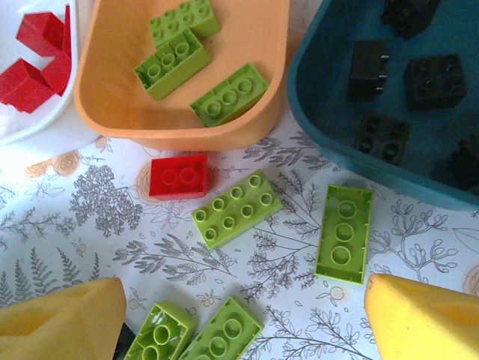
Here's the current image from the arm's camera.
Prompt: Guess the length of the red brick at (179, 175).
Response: Somewhere around 4.9 cm.

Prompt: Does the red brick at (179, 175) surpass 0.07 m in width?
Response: No

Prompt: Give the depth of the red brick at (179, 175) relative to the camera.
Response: Maybe 23.3 cm.

